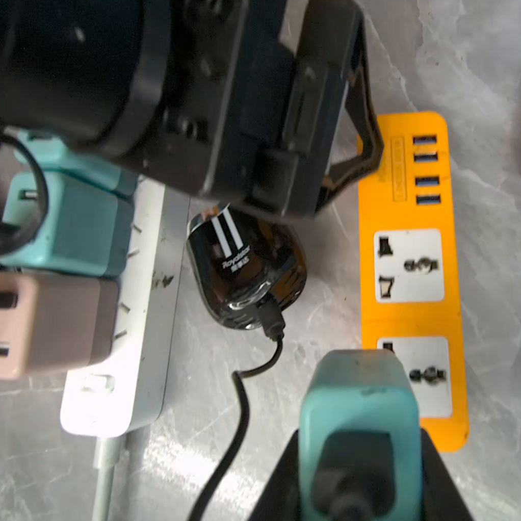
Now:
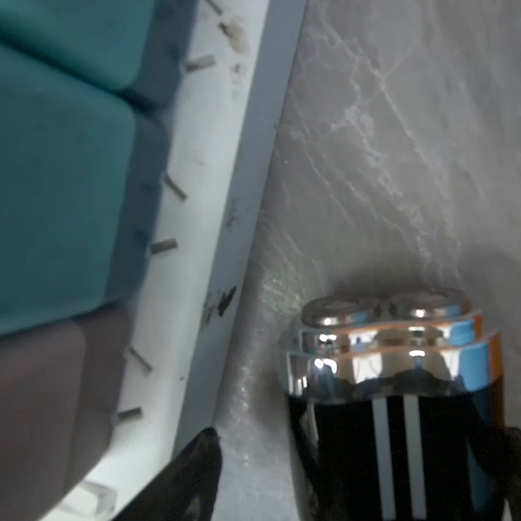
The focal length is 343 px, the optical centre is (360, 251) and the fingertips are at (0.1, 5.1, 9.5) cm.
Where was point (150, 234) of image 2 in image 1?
[127, 250]
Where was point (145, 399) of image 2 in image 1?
[127, 325]
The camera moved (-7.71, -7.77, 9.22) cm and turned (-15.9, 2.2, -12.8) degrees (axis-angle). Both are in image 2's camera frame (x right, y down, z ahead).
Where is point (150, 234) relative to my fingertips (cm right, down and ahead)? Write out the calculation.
Match in image 1: (127, 250)
Lens distortion: small
Corrected for the turn = (127, 250) rotated by (15.9, -2.2, 12.8) degrees = (109, 92)
Parallax in y = 92 − 234 = -142 px
Pixels from centre = 92 − 251 = -159 px
Depth = (focal length × move down − pixels from centre × move ahead) ÷ parallax = (343 × (-7.77) − (-159) × 9.22) ÷ (-142) = (-2665.11 − (-1465.98)) ÷ (-142) = -1199.13 ÷ (-142) = 8.4 cm
Right of the camera = (x − centre x) × depth ÷ focal length = (150 − 360) × 8.4 ÷ 343 = -5.1 cm
Down from the camera = (y − centre y) × depth ÷ focal length = (234 − 251) × 8.4 ÷ 343 = -0.4 cm
Offset = (right, down, depth) − fingertips = (-5.1, -0.4, 8.4) − (0.1, 5.1, 9.5) = (-5.2, -5.5, -1.1) cm
Between the fingers? no
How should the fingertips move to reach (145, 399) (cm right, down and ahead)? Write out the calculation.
Match in image 1: (127, 325)
Lens distortion: small
Corrected for the turn = (127, 325) rotated by (15.9, -2.2, 12.8) degrees = (107, 174)
Parallax in y = 174 − 399 = -225 px
Pixels from centre = 174 − 251 = -77 px
Depth = (focal length × move down − pixels from centre × move ahead) ÷ parallax = (343 × (-7.77) − (-77) × 9.22) ÷ (-225) = (-2665.11 − (-709.94)) ÷ (-225) = -1955.17 ÷ (-225) = 8.7 cm
Right of the camera ≈ -5.5 cm
Down from the camera ≈ 3.5 cm
Offset = (right, down, depth) − fingertips = (-5.5, 3.5, 8.7) − (0.1, 5.1, 9.5) = (-5.6, -1.6, -0.8) cm
Between the fingers? no
